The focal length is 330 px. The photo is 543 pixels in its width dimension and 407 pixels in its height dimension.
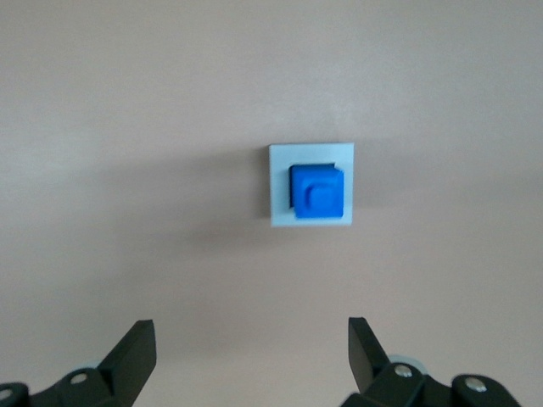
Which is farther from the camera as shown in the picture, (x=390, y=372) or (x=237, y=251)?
(x=237, y=251)

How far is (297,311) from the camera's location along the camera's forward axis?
483 millimetres

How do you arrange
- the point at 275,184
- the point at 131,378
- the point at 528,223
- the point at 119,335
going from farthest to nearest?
1. the point at 119,335
2. the point at 528,223
3. the point at 275,184
4. the point at 131,378

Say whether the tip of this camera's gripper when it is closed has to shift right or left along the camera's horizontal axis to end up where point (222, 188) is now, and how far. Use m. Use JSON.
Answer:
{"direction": "left", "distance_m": 0.062}

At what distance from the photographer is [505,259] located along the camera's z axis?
46.7cm

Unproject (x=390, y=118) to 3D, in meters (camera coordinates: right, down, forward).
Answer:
(0.152, -0.113, 0.428)

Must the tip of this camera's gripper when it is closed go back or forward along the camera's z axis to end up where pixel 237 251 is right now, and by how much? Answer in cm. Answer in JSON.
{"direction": "forward", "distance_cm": 31.0}

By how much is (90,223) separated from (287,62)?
347 mm

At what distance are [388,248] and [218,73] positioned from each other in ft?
1.088

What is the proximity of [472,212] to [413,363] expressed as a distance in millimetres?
245

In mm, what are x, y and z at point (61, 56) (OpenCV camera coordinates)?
(-272, -188, 412)

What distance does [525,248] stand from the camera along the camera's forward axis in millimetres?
463

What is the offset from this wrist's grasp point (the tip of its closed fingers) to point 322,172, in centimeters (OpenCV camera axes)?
(5.8, -8.5, 17.8)

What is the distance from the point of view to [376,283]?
474 mm

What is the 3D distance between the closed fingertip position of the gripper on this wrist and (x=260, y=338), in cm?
36.9

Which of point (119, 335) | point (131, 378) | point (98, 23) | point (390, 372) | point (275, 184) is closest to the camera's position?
point (390, 372)

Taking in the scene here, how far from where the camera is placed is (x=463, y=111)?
426 millimetres

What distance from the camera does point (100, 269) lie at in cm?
47.0

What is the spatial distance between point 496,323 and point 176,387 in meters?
0.500

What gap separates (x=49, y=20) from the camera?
15.90 inches

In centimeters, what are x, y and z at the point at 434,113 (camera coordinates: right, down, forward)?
(21.0, -12.0, 42.7)

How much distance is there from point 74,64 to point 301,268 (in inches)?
15.94

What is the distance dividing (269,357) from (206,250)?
19.4cm

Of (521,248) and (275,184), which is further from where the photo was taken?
(521,248)

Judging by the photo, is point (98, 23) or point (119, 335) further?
point (119, 335)

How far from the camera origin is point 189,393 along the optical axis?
51.1 cm

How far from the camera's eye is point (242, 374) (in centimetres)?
50.4
